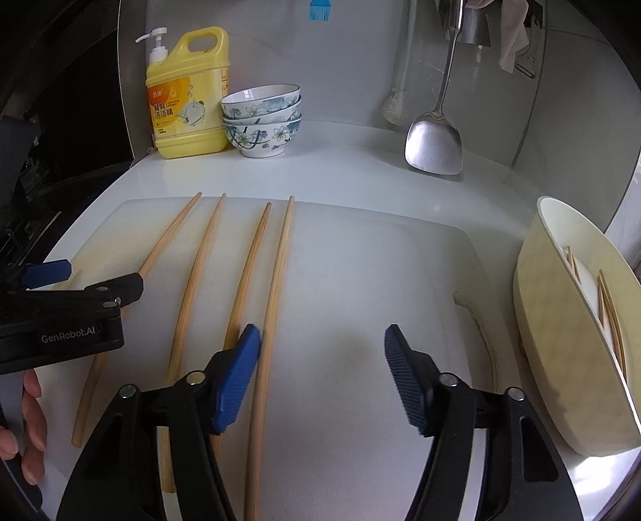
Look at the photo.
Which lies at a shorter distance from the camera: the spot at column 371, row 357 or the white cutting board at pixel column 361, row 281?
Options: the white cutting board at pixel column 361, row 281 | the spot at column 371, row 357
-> the spot at column 371, row 357
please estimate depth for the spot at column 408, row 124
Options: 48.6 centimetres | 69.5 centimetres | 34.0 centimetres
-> 34.0 centimetres
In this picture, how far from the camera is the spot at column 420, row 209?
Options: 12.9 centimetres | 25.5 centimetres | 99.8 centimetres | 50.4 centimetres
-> 25.5 centimetres
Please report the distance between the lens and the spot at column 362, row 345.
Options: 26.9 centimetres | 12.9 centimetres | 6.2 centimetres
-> 12.9 centimetres
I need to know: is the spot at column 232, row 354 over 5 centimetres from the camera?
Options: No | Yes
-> Yes
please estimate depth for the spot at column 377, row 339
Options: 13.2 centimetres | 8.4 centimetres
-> 13.2 centimetres
